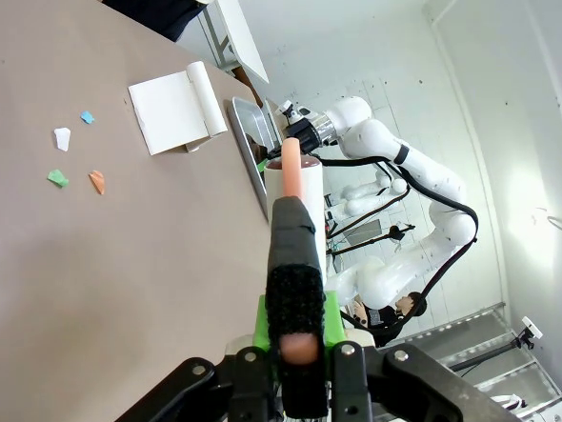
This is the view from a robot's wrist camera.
Question: is the surface at 409,116 further away than 2 metres from cam
Answer: yep

Question: Estimate the camera's range to the surface at 86,48.
Answer: Measured from the camera, the surface at 86,48 is 0.34 metres away.

Question: Is the surface at 315,106 more remote from the camera than the surface at 110,350?
Answer: yep

Question: Out of the surface at 149,50 and the surface at 301,90, which is closer in?
Answer: When the surface at 149,50 and the surface at 301,90 are compared by distance to the camera, the closer is the surface at 149,50.

Question: What's the camera depth reading for the surface at 554,29?
Answer: The estimated depth of the surface at 554,29 from the camera is 1.47 metres.

